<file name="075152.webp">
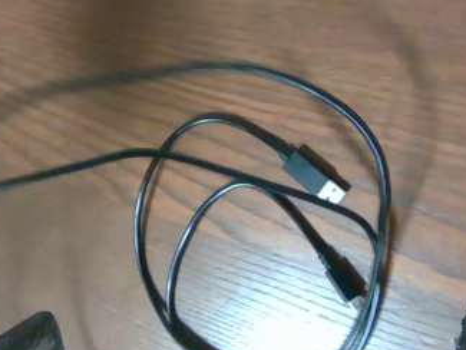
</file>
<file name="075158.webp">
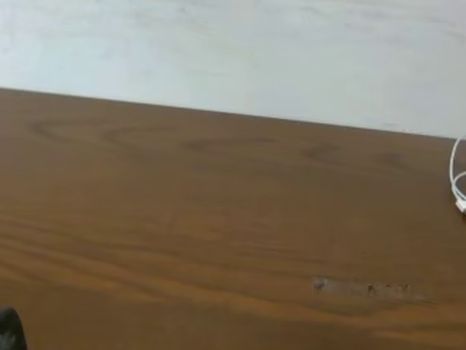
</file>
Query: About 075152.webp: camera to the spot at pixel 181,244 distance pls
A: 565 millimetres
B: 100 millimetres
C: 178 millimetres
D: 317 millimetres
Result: D
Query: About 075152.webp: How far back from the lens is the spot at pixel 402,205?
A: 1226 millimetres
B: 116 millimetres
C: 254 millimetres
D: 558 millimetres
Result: C
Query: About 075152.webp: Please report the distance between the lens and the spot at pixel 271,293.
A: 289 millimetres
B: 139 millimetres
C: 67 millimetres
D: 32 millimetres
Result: A
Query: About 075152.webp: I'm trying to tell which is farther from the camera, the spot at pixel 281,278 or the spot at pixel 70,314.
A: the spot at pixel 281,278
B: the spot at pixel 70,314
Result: B
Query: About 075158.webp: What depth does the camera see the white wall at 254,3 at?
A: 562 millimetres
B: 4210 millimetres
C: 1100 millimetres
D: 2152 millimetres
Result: A
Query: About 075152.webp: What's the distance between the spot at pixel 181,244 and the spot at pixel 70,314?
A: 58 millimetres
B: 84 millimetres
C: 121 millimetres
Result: C
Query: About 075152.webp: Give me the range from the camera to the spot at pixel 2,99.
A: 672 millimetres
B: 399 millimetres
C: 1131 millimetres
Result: B
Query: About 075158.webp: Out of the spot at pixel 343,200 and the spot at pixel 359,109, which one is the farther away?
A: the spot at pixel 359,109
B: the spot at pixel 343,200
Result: A
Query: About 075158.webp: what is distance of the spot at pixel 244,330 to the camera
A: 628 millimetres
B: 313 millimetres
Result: B
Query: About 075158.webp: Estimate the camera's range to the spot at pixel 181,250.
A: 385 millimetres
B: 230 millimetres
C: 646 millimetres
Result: A
